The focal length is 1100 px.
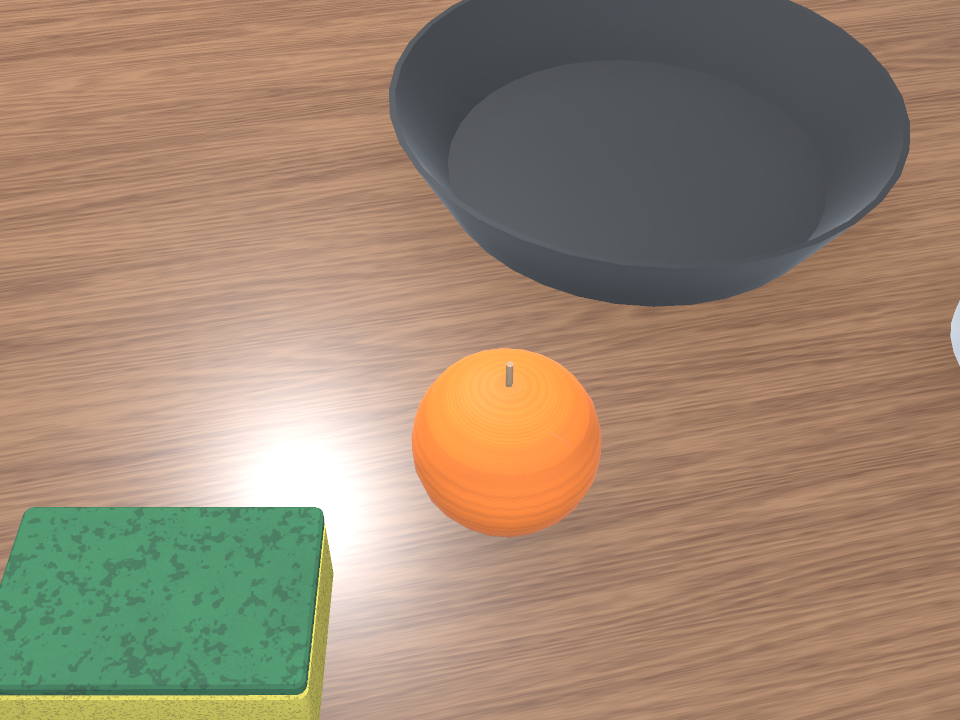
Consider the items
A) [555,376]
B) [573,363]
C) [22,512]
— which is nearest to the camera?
[555,376]

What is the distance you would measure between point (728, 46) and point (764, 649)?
34.6 cm

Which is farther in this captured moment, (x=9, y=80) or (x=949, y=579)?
(x=9, y=80)

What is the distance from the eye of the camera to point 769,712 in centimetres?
35.5

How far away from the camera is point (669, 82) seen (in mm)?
590

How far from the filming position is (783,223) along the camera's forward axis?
512 millimetres

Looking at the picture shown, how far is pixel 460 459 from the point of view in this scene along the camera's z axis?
1.181 ft

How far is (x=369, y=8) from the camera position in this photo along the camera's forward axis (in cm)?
64.6

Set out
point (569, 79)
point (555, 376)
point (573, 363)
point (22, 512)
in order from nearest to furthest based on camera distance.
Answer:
point (555, 376), point (22, 512), point (573, 363), point (569, 79)

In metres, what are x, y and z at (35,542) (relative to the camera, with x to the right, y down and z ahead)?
(-0.142, 0.058, 0.349)

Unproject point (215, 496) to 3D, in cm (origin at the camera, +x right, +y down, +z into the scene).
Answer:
(-9.9, 5.1, 41.0)

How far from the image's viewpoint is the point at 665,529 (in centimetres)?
40.2

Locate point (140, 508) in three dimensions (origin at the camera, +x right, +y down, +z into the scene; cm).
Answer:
(-11.1, 4.9, 35.8)

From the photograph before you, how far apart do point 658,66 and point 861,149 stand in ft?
0.431

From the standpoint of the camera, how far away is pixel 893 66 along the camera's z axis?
61.0 centimetres

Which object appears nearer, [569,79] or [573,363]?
[573,363]

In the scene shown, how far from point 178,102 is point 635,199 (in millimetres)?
248

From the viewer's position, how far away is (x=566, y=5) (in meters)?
0.592

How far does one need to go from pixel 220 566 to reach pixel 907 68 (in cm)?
47.3

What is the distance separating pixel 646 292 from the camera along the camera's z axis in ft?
1.515

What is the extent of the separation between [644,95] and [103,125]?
28.3cm

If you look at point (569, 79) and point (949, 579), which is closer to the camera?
point (949, 579)

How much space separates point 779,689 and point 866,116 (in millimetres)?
293
